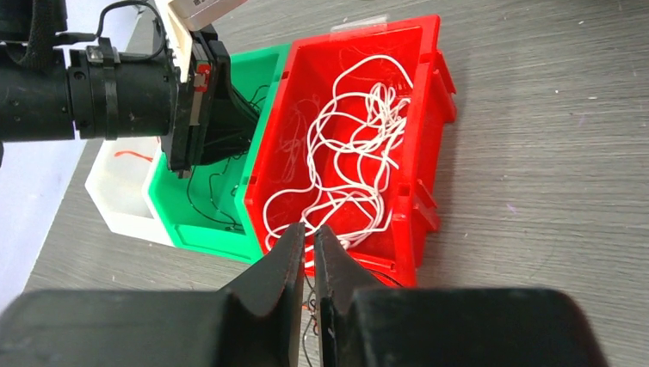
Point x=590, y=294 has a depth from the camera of 214mm.
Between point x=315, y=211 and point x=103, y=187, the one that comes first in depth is point x=315, y=211.
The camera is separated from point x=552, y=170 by 248mm.
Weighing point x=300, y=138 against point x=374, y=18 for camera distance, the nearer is point x=300, y=138.
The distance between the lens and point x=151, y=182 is 332mm.
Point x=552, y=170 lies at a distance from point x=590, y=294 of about 80mm.
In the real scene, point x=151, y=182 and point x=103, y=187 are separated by 114mm, point to point.
